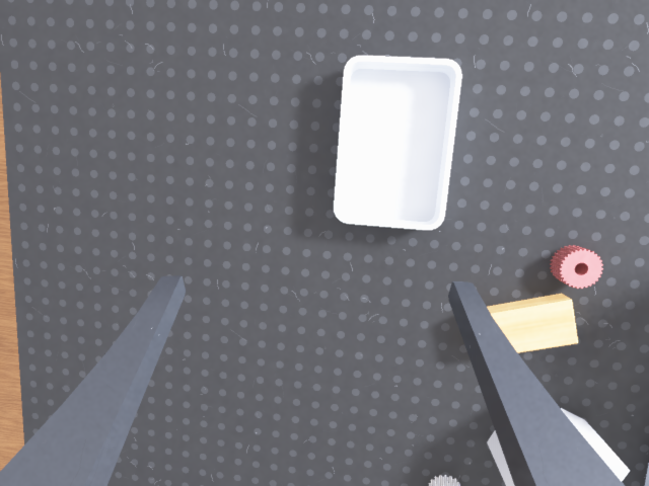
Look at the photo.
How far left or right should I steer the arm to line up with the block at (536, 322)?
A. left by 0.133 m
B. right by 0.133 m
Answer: B.
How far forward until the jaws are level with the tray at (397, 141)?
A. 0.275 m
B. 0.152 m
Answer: B.
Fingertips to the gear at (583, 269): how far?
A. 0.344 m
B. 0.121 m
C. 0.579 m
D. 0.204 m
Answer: D.
